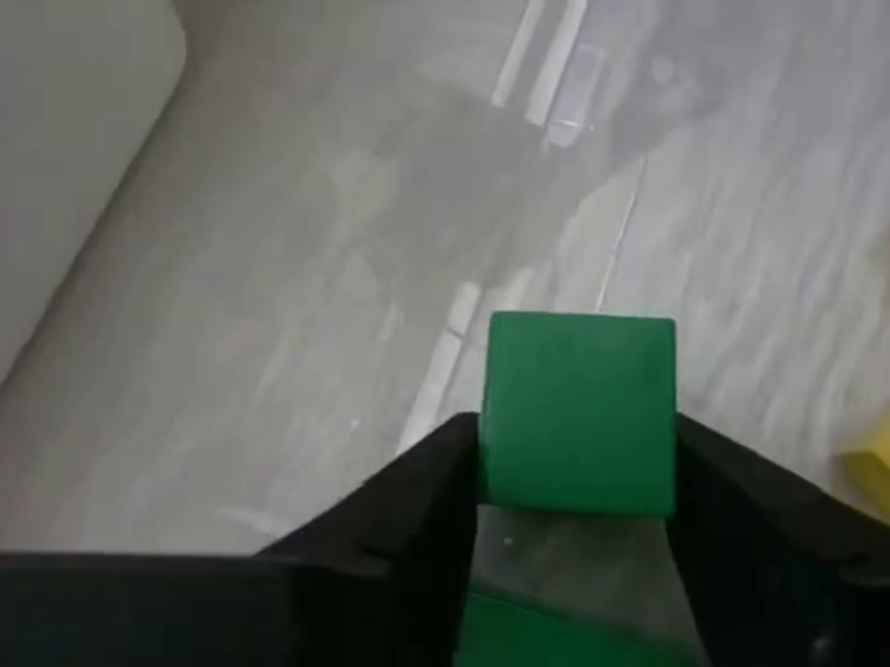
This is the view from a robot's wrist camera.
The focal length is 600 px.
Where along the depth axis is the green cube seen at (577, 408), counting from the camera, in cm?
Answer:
9.0cm
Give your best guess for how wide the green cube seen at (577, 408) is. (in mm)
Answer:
29mm
